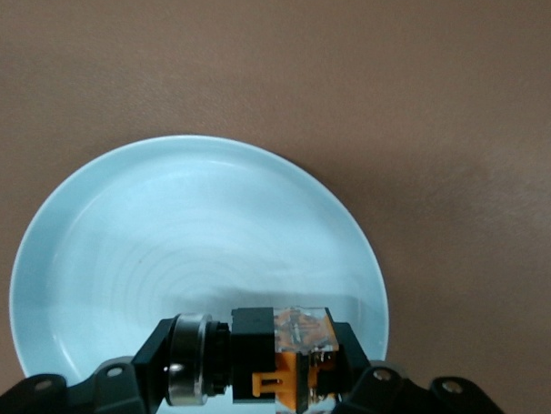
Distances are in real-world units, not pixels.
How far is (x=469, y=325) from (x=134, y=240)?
0.18m

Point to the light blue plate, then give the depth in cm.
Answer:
[165, 228], 17.6 cm

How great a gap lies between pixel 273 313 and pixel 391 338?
0.258 ft

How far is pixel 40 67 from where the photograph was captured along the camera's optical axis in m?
0.17

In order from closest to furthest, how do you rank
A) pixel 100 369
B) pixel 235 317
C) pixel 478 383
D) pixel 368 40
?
1. pixel 100 369
2. pixel 235 317
3. pixel 368 40
4. pixel 478 383

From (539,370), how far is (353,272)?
0.12 meters

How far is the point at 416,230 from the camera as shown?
6.95 inches

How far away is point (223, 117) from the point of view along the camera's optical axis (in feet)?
0.56

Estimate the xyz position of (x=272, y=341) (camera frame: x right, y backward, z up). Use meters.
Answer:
(-0.001, -0.128, -0.049)

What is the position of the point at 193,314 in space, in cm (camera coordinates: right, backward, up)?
(-3.4, -14.3, -4.4)

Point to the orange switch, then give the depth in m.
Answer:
[284,360], 0.125 m

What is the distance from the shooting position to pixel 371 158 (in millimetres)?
172

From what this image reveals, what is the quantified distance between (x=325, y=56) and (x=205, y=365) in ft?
0.47

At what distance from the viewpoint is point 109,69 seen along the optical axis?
0.560 feet

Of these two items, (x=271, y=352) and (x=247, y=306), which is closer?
(x=271, y=352)

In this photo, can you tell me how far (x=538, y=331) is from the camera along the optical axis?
0.18m

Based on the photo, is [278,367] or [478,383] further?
[478,383]

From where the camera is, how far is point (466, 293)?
180 mm

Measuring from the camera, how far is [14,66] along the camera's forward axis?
0.565ft
